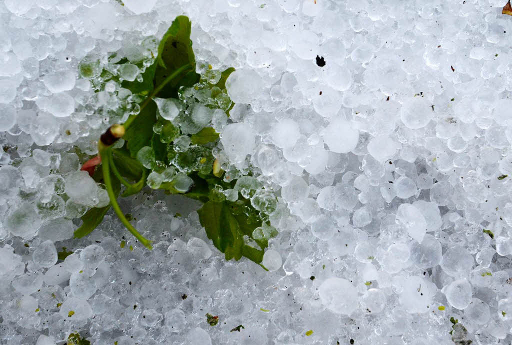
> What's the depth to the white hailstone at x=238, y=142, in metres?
Along the camera's viewing axis, the white hailstone at x=238, y=142 is 0.196 m out.
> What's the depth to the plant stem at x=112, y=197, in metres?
Along the camera's viewing axis, the plant stem at x=112, y=197 is 0.182 m out.
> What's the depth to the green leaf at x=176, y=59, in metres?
Along the camera's viewing axis, the green leaf at x=176, y=59 is 0.198 m out.
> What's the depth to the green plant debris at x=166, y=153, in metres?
Along the camera's viewing axis, the green plant debris at x=166, y=153 is 0.195 m out.
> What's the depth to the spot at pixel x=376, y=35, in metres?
Along the camera's viewing axis, the spot at pixel x=376, y=35 is 0.213 m out.
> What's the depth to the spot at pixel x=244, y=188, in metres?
Along the camera's viewing axis, the spot at pixel x=244, y=188 is 0.200 m out.
